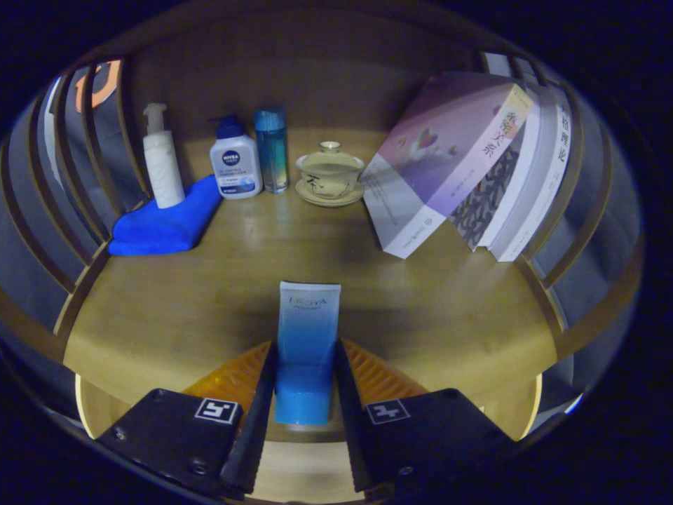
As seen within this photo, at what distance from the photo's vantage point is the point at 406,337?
0.153 m

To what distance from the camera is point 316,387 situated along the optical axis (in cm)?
10.5

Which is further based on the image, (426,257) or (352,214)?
(352,214)

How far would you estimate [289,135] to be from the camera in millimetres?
260

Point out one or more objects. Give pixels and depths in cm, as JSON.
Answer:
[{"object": "leaning books", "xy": [474, 161], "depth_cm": 13.5}, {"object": "lidded cup", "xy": [330, 175], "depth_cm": 23.5}, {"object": "wooden counter", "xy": [172, 315], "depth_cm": 14.5}, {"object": "blue tube", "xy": [306, 351], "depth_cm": 12.0}]

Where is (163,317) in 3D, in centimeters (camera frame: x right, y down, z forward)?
(-14.5, 6.4, 14.2)

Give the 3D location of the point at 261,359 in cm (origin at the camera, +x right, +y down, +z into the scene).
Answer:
(-4.0, 6.8, 10.5)

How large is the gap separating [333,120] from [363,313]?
0.881 ft

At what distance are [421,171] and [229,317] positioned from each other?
21.8 centimetres

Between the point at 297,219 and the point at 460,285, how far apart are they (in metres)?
0.196

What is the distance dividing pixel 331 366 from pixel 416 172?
7.71 inches

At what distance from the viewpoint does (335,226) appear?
0.252 metres

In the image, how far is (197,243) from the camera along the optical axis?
217 mm

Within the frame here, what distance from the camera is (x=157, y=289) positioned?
0.162 meters

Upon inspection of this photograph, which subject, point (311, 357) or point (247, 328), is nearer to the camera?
point (311, 357)

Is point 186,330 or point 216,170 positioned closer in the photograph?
point 186,330

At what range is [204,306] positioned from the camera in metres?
0.158

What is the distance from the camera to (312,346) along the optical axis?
0.122 meters
